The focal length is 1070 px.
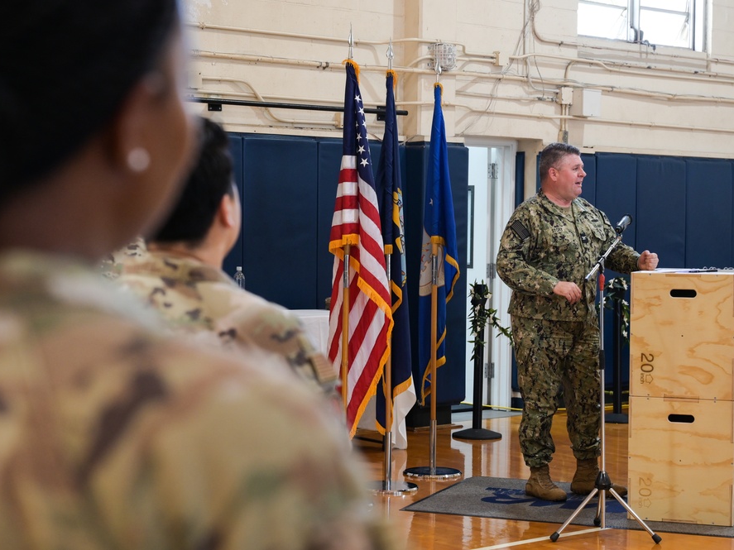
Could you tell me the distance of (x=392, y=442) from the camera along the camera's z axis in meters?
7.13

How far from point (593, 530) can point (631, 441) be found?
50 centimetres

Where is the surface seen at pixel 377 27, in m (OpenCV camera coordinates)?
(0.08, -1.87, 8.07)

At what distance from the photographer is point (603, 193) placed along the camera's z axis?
925 cm

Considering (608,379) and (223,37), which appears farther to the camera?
(608,379)

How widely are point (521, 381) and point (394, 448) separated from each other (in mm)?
1890

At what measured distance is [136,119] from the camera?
22.5 inches

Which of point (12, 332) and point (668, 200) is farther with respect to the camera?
point (668, 200)

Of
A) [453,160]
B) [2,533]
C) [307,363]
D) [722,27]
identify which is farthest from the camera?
[722,27]

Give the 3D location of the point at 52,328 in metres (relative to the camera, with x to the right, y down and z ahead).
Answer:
(-0.16, 0.03, 0.53)

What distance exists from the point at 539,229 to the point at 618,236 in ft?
1.75

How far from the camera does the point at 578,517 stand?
5317 millimetres

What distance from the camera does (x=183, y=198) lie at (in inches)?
67.2

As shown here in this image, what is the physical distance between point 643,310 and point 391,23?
3754 millimetres

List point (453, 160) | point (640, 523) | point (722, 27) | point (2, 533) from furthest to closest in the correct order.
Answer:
point (722, 27)
point (453, 160)
point (640, 523)
point (2, 533)

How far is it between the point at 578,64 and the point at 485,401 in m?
3.00

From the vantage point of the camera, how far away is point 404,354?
663cm

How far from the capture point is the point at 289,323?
1569 mm

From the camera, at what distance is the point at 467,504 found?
5.66 metres

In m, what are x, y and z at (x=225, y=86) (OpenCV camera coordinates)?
(-0.98, -1.31, 7.42)

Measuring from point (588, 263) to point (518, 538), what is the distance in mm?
1531

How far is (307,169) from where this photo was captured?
767cm

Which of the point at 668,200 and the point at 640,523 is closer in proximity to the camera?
the point at 640,523
